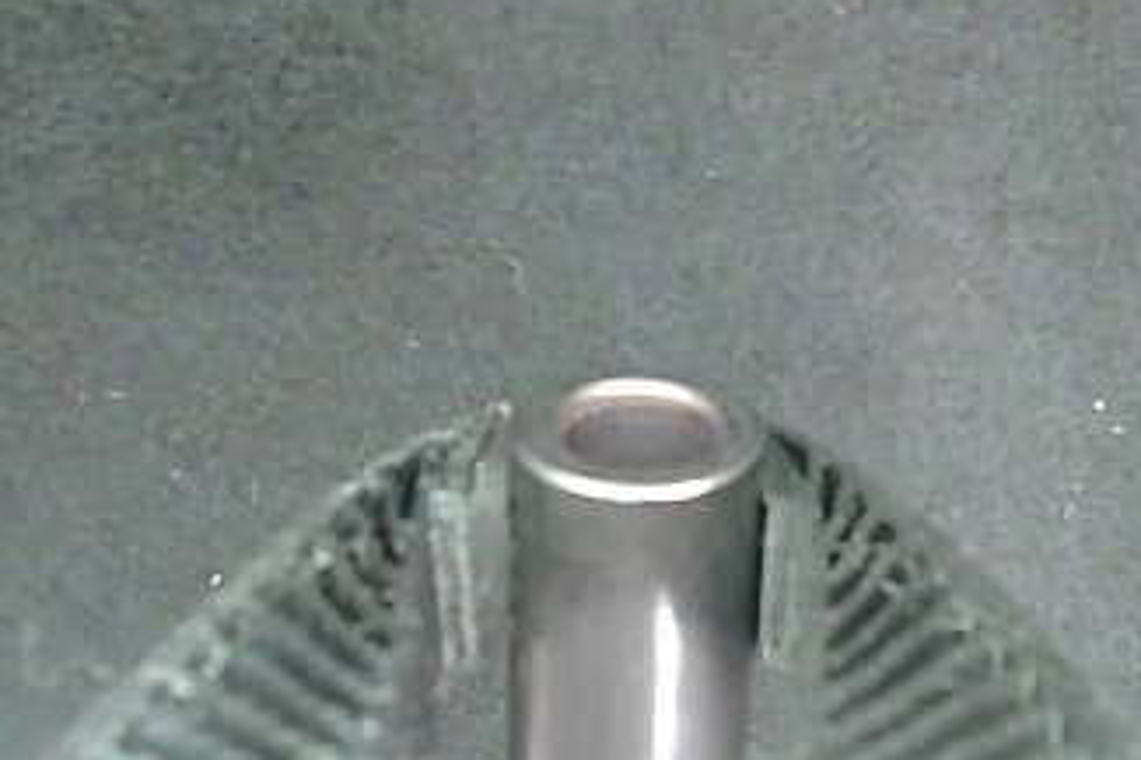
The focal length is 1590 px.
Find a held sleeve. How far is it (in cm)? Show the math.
Location: (628, 695)
Opposite edges: (511, 636), (756, 642)
Size in the image = √((756 − 511)² + (642 − 636)²) = 245 px
Actual size ≈ 1.9 cm
Distance = focal length × actual size ÷ size in the image = 1590 × 1.9 ÷ 245 = 12.3 cm
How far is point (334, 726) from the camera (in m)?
0.094
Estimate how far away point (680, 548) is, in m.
0.117
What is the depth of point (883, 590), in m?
0.109
